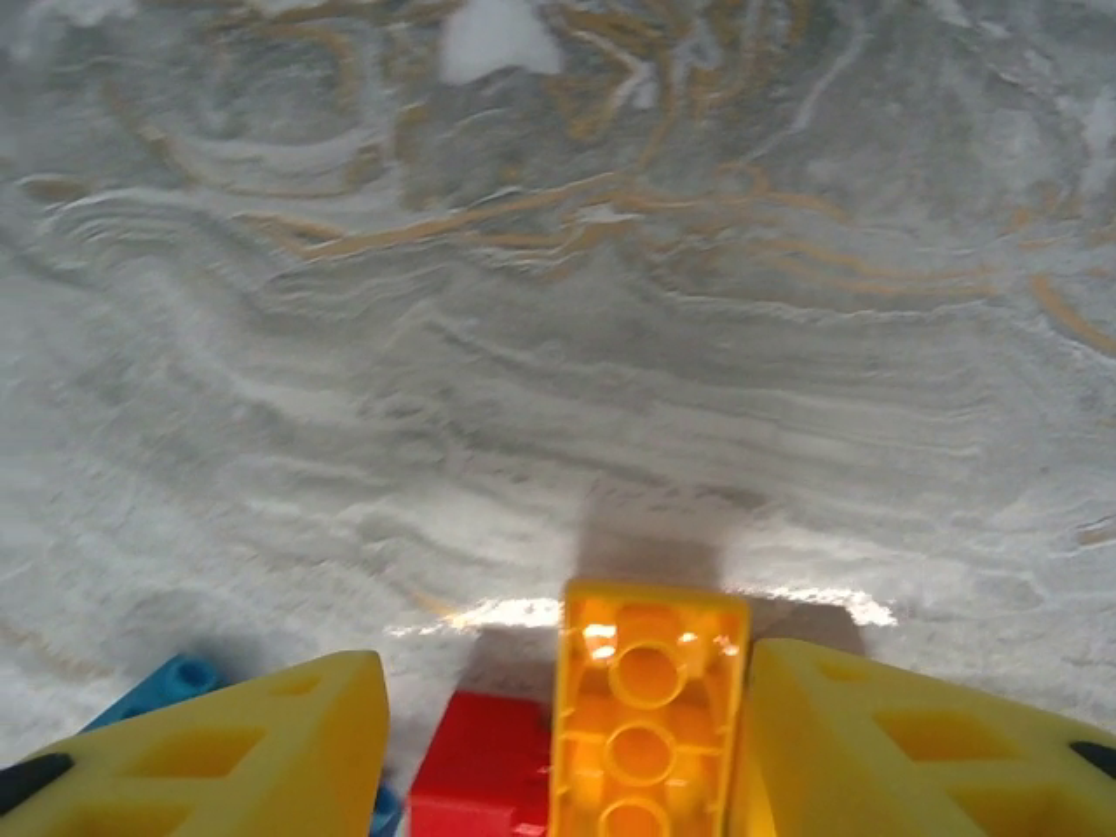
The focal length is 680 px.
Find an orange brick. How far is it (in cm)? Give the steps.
Pixel: (646, 715)
Endpoints: (555, 707), (738, 723)
Size in the image = √((738 − 555)² + (723 − 707)²) = 184 px
Physical size ≈ 3.2 cm
Distance = focal length × physical size ÷ size in the image = 680 × 3.2 ÷ 184 = 11.8 cm
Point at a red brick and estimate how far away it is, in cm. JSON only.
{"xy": [480, 759], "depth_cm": 12.7}
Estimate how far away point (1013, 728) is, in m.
0.065
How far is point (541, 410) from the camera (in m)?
0.134
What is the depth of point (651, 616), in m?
0.116
